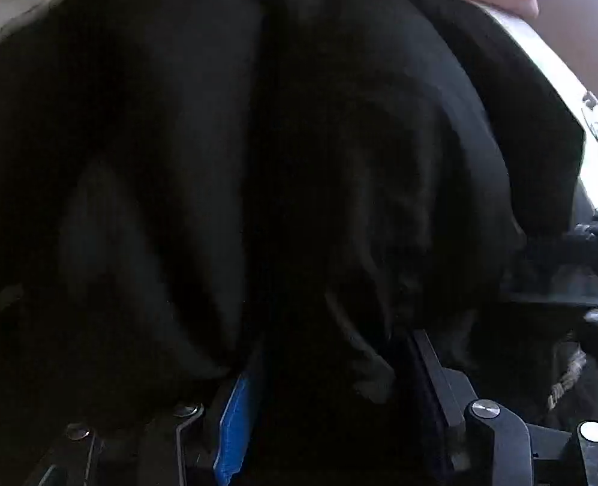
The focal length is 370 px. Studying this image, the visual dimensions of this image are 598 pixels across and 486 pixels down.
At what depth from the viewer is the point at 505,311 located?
0.479 feet

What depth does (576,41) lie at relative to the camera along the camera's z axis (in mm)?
1091

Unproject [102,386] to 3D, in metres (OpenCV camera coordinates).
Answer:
(-0.060, 0.042, 0.094)

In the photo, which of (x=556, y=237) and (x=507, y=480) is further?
(x=556, y=237)

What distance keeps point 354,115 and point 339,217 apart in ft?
0.105

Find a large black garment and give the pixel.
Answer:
(227, 132)

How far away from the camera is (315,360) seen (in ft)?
0.344

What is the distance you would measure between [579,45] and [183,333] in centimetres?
181.6

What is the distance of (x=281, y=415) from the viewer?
4.32 inches

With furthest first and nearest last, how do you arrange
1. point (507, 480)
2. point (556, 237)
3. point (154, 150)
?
point (556, 237) > point (154, 150) > point (507, 480)

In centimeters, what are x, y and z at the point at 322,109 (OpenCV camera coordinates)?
(0.7, -4.1, 10.9)

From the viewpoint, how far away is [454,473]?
62 millimetres

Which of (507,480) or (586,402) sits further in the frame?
(586,402)

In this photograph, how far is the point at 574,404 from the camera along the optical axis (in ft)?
0.637

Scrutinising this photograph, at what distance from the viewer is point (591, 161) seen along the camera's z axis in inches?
18.84

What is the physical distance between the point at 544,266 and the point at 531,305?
0.049 m

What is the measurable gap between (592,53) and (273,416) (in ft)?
5.907

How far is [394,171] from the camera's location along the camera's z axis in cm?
10.7
